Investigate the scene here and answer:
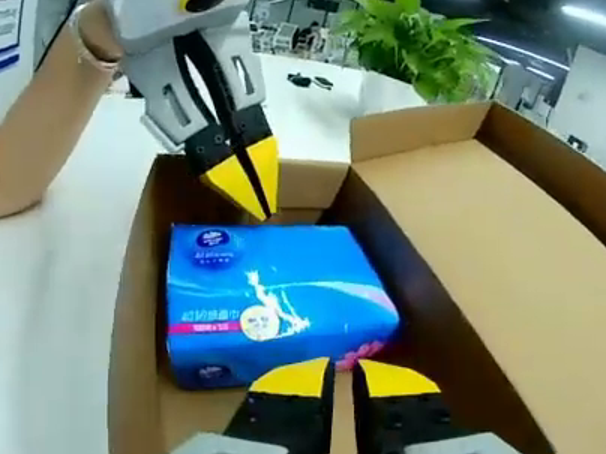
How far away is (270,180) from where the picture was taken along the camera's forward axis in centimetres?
18.7

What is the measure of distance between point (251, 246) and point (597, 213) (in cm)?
24.6

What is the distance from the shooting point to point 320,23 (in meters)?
4.86

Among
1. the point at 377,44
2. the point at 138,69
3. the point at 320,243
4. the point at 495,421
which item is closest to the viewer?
the point at 495,421

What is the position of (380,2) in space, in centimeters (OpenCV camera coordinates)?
(14.9, -46.7, 51.8)

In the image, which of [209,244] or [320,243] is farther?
[320,243]

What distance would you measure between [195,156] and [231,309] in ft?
0.27

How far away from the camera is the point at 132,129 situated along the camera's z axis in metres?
0.44

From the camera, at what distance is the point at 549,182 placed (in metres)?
0.19

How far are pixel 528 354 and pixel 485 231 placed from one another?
86 millimetres

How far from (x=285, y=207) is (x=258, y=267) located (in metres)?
0.08

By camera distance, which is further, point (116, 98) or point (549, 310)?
point (116, 98)

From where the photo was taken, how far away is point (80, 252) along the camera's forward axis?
0.23m

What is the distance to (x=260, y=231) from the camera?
206 millimetres

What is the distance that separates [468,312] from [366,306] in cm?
5.7

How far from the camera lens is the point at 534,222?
171mm

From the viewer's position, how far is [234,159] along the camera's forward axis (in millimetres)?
171

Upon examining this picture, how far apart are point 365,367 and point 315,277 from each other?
84mm

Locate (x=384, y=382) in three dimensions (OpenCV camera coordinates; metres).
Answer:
(0.025, 0.050, 0.089)

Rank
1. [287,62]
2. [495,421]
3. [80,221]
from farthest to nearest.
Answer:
[287,62] → [80,221] → [495,421]

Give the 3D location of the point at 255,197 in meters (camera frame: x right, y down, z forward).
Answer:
(-0.028, -0.017, 0.184)

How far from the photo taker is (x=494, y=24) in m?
3.73

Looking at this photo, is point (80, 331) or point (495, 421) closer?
point (495, 421)
